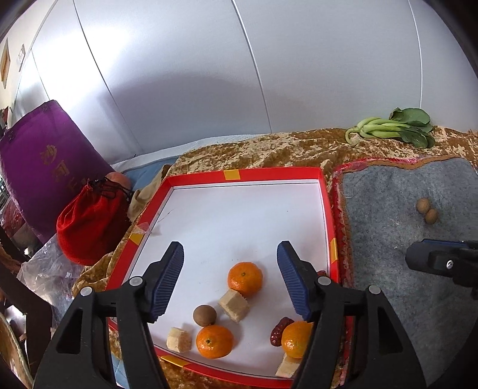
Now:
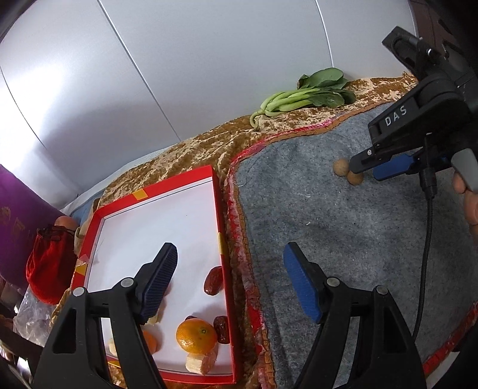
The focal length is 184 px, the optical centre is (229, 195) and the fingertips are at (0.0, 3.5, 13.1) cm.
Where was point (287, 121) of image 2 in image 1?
[380, 148]
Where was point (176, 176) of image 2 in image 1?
[278, 168]
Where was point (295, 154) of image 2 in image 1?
[390, 182]
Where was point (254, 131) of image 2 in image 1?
[352, 147]
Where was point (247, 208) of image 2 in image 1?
[352, 220]
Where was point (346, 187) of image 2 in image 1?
[422, 224]
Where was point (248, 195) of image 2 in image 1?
[354, 208]
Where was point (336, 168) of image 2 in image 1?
[420, 205]
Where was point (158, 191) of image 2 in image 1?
[254, 177]
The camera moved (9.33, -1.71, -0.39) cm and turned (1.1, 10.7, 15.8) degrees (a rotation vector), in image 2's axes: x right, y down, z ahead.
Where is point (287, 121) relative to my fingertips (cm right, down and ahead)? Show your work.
In image 1: (380, 148)
Lens distortion: too large to triangulate
Depth by eye ≈ 30.1 cm
Right of the camera ≈ 10.3 cm
Down from the camera ≈ -13.2 cm
Offset = (right, down, depth) − fingertips = (10.3, -13.2, 30.1) − (0.0, 3.5, 13.1) = (10.3, -16.7, 17.0) cm
If I closed now, would that point be between the fingertips? no
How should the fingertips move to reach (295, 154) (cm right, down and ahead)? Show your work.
In image 1: (390, 182)
Lens distortion: too large to triangulate
Depth by eye ≈ 23.8 cm
Right of the camera ≈ 9.0 cm
Down from the camera ≈ -5.7 cm
Offset = (right, down, depth) − fingertips = (9.0, -5.7, 23.8) − (0.0, 3.5, 13.1) = (9.0, -9.2, 10.7) cm
If I closed now, would that point be between the fingertips? no
